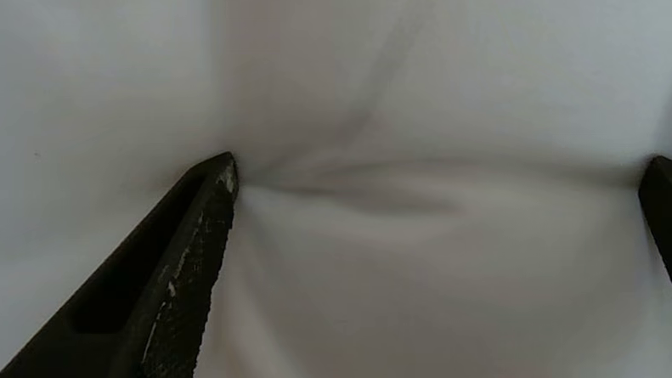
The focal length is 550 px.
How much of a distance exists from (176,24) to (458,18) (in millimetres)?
63

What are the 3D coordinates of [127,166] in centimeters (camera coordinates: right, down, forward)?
(-5.0, -0.5, 13.9)

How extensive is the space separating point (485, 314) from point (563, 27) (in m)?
0.067

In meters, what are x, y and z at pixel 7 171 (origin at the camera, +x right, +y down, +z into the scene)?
(-0.078, -0.004, 0.140)

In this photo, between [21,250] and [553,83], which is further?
[21,250]

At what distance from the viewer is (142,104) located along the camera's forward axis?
13.4cm

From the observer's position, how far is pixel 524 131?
0.117 meters

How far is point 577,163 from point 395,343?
0.199ft

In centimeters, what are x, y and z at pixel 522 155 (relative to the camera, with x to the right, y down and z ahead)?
(4.1, -0.8, 11.9)

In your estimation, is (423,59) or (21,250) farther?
(21,250)

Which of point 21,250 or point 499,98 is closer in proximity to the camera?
point 499,98

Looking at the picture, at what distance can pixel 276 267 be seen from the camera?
0.440 feet

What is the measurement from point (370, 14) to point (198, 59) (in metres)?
0.042

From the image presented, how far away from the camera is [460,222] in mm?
125

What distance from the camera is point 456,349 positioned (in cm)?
13.3

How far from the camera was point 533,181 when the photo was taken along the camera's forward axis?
12.2 cm

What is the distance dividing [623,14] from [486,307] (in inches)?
2.80

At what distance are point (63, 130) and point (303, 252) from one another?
0.208 ft

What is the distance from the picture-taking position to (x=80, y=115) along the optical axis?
135 mm

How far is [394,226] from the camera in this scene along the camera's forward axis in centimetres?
12.7

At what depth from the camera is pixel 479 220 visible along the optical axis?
125mm
